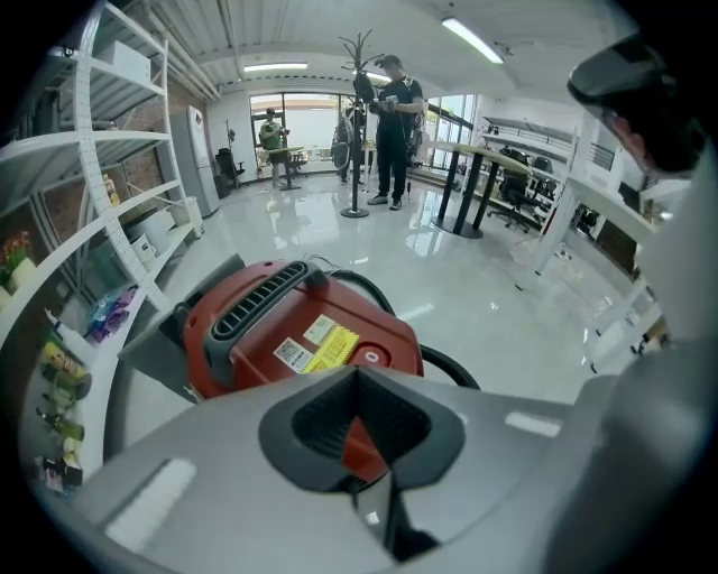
> From where this photo was taken, how far away is the red vacuum cleaner at (294, 338)?
It's roughly 0.15 metres from the lens.
> Which is nearer in depth, point (338, 316) or point (208, 213)?
The closer one is point (338, 316).
> How far away does point (347, 212) sit from the point where this was shot?
It's roughly 1.56 metres from the lens.
